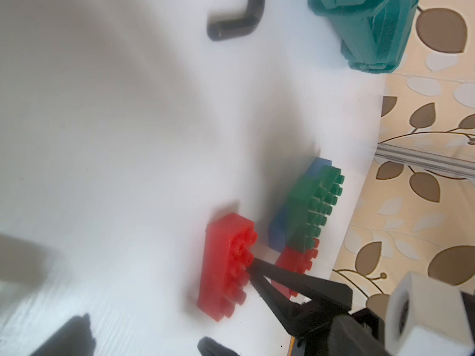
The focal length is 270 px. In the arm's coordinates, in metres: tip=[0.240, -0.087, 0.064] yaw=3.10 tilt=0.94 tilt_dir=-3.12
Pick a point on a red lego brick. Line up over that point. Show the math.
Red lego brick: at (230, 235)
Going straight down, the gripper lands at: (114, 261)
Gap right in the picture: about 0.068 m
Gap up in the picture: about -0.015 m (measured in the arm's xy plane; from this camera angle, the point appears above the landing spot)
Picture right, in the arm's axes = (cos(yaw), sin(yaw)) = (cos(3.10), sin(3.10)) = (-0.999, 0.042)
Picture up, in the arm's axes = (-sin(yaw), cos(yaw)) = (-0.042, -0.999)
Move = gap right * picture right + gap up * picture up = 0.068 * (-0.999, 0.042) + (-0.015) * (-0.042, -0.999) = (-0.067, 0.018) m
Goal = tip + move = (0.240, -0.087) + (-0.067, 0.018) = (0.173, -0.069) m
Length of the move = sqrt((-0.067)^2 + 0.018^2) = 0.069 m
Lined up already (within 0.02 m)? 0.069 >= 0.02, so no
